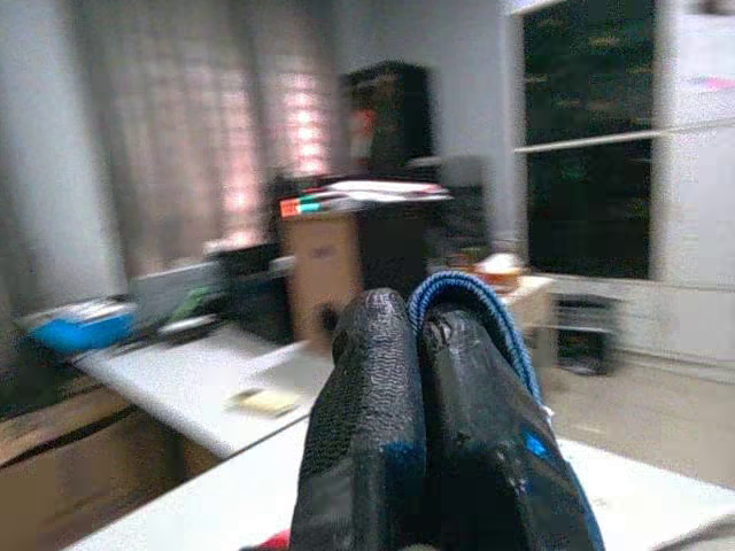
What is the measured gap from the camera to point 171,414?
3.100 feet

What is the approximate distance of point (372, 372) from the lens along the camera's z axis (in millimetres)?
67

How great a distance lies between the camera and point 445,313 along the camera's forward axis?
83 mm

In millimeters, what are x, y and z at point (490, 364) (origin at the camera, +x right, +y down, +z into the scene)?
(18, 13, 70)

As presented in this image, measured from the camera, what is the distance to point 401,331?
7.7 centimetres

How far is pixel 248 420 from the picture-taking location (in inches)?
34.89

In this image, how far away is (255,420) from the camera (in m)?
0.883

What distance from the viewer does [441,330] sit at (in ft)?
0.256

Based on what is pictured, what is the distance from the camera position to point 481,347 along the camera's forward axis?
0.074 metres

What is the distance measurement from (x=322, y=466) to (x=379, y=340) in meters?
0.022

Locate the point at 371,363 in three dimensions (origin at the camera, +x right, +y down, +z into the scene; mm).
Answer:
(0, 13, 69)

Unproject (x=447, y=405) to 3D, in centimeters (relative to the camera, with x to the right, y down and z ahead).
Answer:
(1.0, 1.8, 6.4)

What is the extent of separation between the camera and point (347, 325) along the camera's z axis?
8.4 cm
